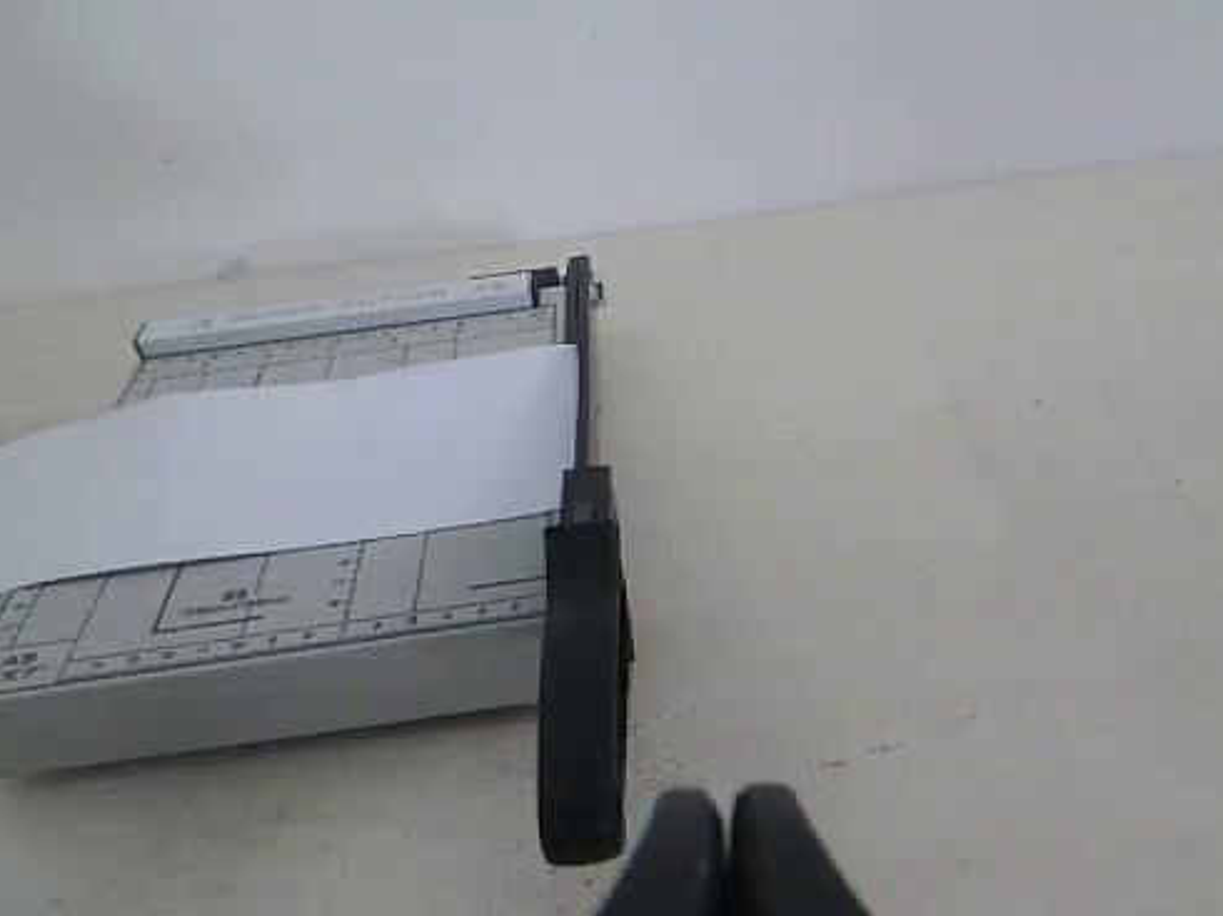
> Looking at the picture, what's the actual width of the blade handle, in meters?
0.020 m
> Where along the depth axis is the blade handle, counting from the camera, in meters?
0.285 m
